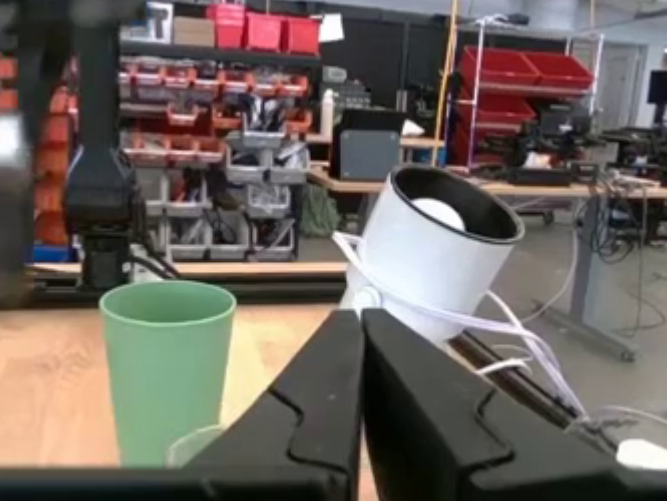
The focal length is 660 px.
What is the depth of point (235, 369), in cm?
61.2
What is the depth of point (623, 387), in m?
2.44
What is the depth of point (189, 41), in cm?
219.6
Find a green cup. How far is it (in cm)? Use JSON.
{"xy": [177, 357], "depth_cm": 38.6}
